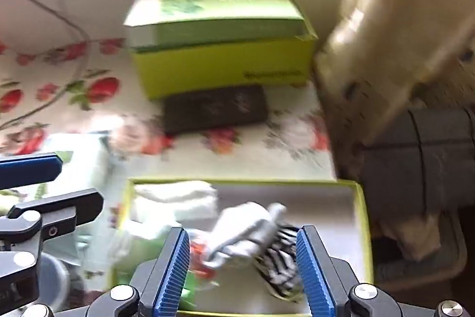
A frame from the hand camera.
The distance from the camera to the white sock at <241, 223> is 30.0 centimeters.
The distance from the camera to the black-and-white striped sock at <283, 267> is 29.9 centimeters.
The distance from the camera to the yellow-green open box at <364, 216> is 32.1 centimeters.
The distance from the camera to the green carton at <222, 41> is 40.3 centimeters.
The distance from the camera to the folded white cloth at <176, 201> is 34.7 centimeters.
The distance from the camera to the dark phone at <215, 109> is 45.2 centimeters.
